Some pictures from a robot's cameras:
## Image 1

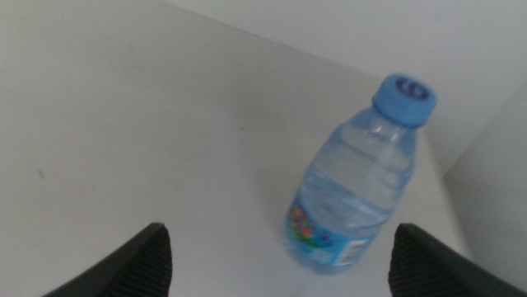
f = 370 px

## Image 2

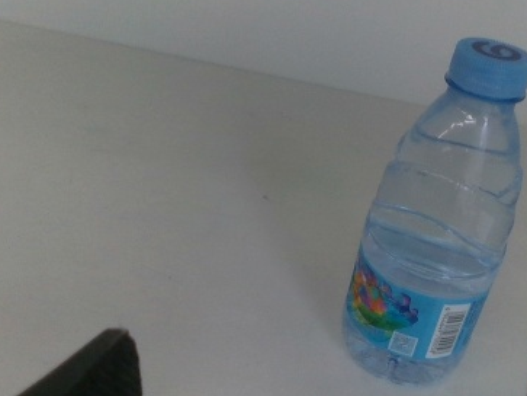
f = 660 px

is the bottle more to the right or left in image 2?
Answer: right
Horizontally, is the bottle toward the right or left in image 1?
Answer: right
